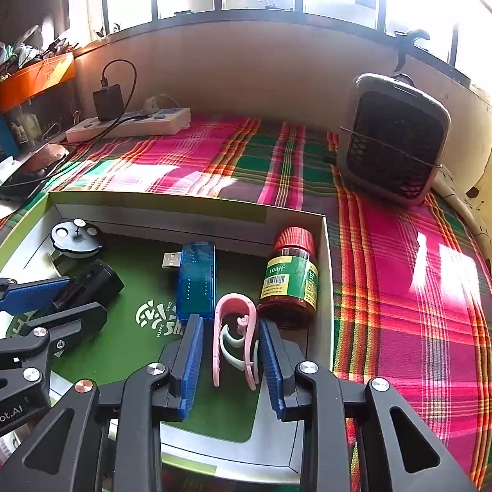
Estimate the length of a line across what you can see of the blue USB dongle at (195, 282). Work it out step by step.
True size ≈ 2.4 cm
Edges: (177, 282), (216, 284)
Apparent size = √((216 - 177)² + (284 - 282)²) = 39 px
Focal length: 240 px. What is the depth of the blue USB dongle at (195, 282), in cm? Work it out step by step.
Depth = focal length · true size / apparent size = 240 · 2.4 / 39 = 14.8 cm
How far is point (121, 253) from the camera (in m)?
0.172
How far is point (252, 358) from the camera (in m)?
0.112
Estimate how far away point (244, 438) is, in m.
0.097
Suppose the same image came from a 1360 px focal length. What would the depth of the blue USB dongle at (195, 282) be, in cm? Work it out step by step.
Depth = focal length · true size / apparent size = 1360 · 2.4 / 39 = 83.7 cm
